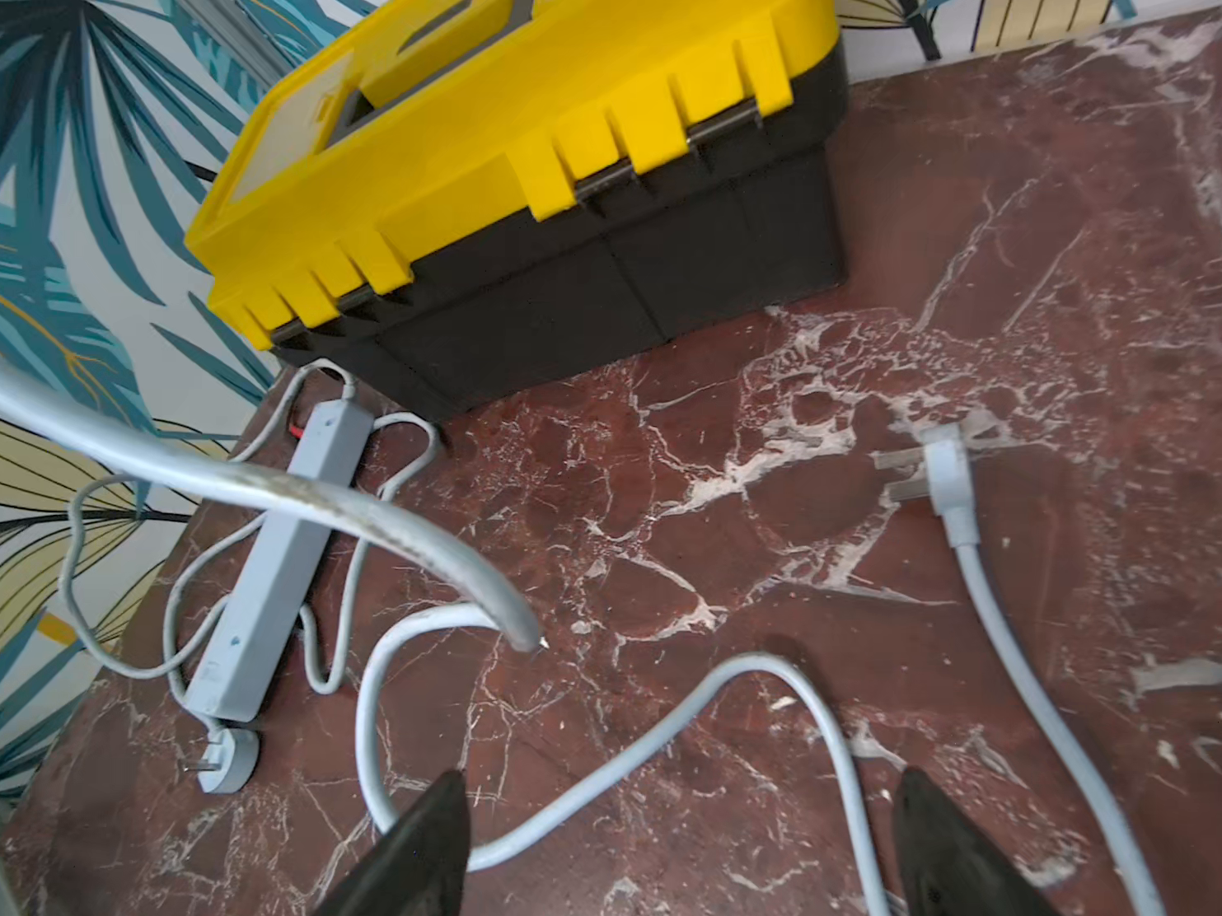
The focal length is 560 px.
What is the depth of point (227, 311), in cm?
31.3
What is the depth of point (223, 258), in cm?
29.7
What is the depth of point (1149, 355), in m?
0.246
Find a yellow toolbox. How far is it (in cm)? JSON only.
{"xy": [522, 187], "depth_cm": 25.1}
